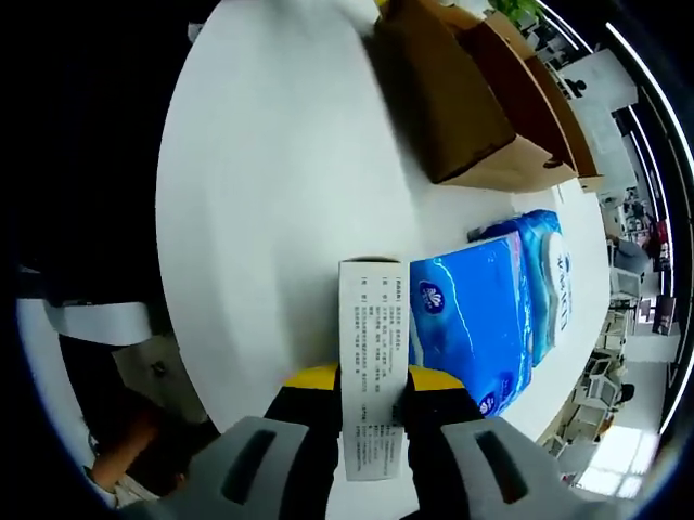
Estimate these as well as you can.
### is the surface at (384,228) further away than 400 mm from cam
nope

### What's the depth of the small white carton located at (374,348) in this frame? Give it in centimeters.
The camera is 9.0 cm from the small white carton located at (374,348).

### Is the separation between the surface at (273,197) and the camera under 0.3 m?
yep

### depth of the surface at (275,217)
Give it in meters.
Somewhere near 0.141 m.

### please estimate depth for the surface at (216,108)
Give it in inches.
Around 4.9 in.

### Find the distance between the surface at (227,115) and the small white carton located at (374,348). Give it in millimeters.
The distance is about 195 mm.

